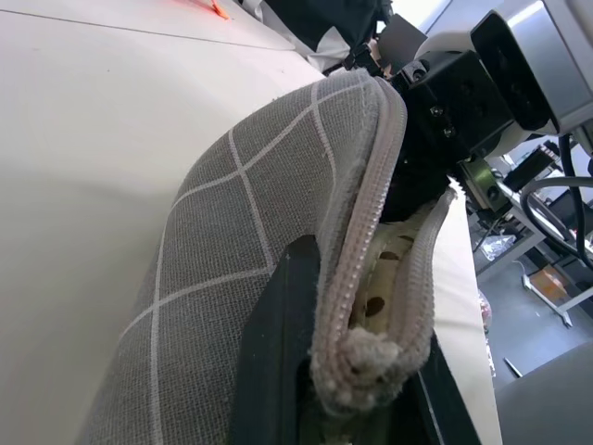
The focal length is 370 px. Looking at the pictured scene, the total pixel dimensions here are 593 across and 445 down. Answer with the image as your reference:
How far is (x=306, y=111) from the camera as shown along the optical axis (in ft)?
0.393

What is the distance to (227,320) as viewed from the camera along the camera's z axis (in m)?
0.090

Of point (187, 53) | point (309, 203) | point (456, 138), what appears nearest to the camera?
point (309, 203)

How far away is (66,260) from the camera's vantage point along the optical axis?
0.141 m

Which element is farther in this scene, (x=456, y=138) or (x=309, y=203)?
(x=456, y=138)

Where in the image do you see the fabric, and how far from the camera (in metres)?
[251, 213], 0.113 metres

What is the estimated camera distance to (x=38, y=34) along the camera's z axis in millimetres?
235

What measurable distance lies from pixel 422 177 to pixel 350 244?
10.2cm

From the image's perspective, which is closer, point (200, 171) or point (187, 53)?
point (200, 171)

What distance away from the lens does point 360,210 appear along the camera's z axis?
0.244 ft

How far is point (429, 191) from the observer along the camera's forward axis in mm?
157

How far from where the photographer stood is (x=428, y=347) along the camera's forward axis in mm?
63

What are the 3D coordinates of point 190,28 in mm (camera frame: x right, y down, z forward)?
(-121, -230, 426)

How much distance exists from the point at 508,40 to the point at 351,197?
0.116 meters

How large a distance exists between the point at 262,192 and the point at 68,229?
0.093 meters

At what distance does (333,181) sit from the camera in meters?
0.100

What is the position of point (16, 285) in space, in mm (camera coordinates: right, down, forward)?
(-95, 21, 124)

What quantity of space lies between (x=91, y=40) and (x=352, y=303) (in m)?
0.300
